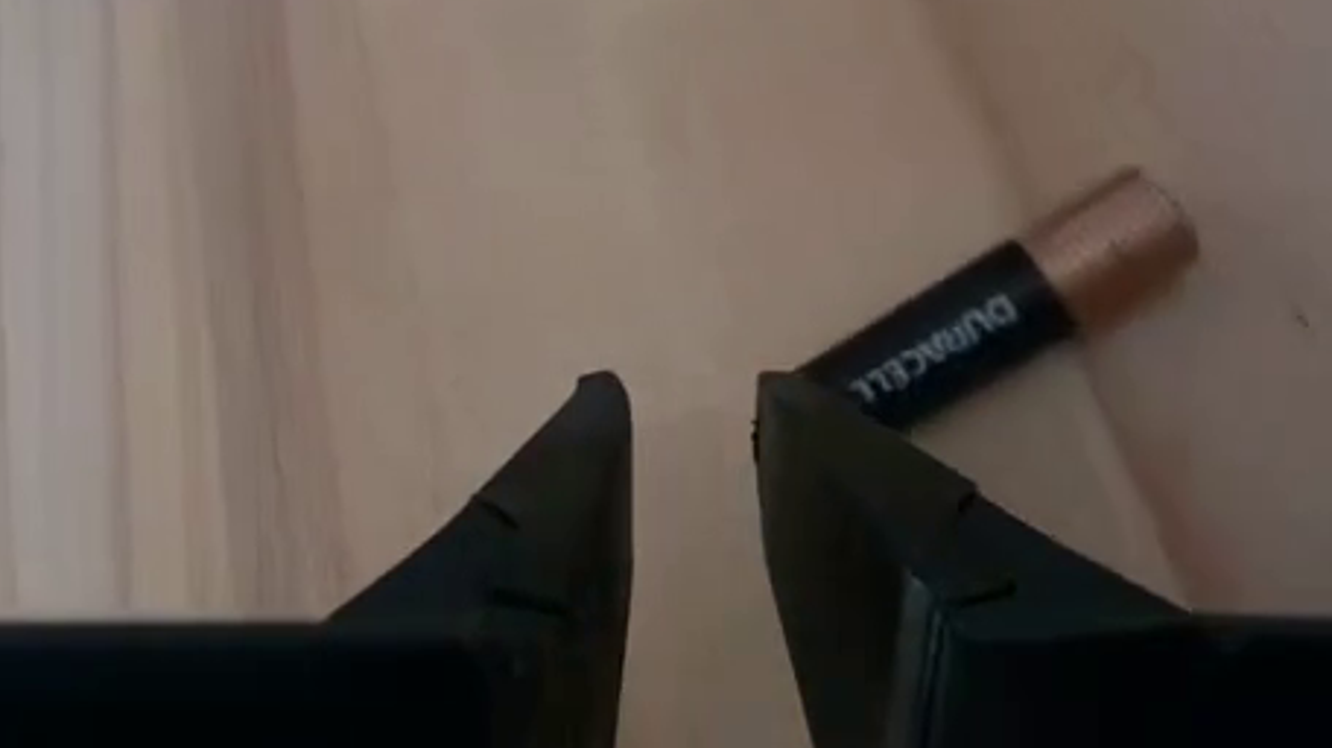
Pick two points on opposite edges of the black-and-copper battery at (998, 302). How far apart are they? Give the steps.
True size: about 1.4 cm
Endpoints: (973, 260), (1030, 355)
Size in pixels = sqrt((1030 - 973)^2 + (355 - 260)^2) = 111 px
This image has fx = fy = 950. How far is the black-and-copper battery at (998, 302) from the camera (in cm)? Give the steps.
Depth = focal length * true size / size in pixels = 950 * 1.4 / 111 = 12.0 cm
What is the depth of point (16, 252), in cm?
21.1
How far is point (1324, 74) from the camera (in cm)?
11.6
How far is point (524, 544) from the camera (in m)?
0.067
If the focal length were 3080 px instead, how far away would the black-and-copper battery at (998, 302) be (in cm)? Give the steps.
Depth = focal length * true size / size in pixels = 3080 * 1.4 / 111 = 38.8 cm
